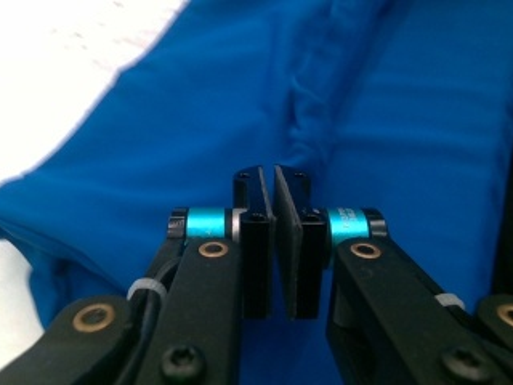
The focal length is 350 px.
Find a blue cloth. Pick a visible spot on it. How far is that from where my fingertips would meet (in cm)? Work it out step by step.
Where the fingertips would meet: at (268, 198), depth ≈ 11.2 cm
Blue cloth: at (358, 92), depth ≈ 16.5 cm
Ahead = object depth - fingertip depth = 16.5 - 11.2 = 5.3 cm
Right of the fingertips ≈ 4.8 cm
Down from the fingertips ≈ -5.0 cm
Distance = sqrt(ahead^2 + right^2 + down^2) = sqrt(5.3^2 + 4.8^2 + (-5.0)^2) = 8.7 cm
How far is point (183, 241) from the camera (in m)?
0.086
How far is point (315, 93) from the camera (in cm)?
16.0
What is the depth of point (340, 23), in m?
0.174
